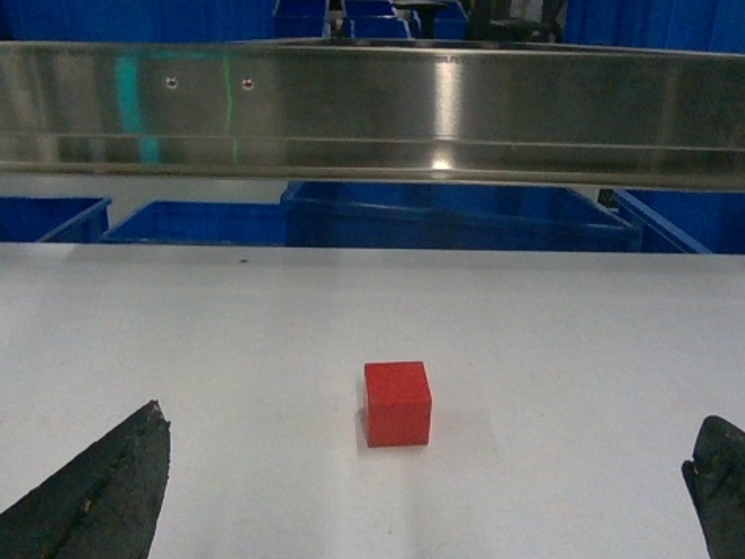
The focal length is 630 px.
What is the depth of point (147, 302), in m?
0.49
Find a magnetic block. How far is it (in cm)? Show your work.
Pixel: (395, 403)
Edges: (398, 362), (398, 445)
Size in pixels = 445 - 362 = 83 px
Real size ≈ 4.8 cm
Distance from the camera = focal length × real size / size in pixels = 630 × 4.8 / 83 = 36.4 cm
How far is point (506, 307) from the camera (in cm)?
50.0
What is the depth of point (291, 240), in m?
0.87
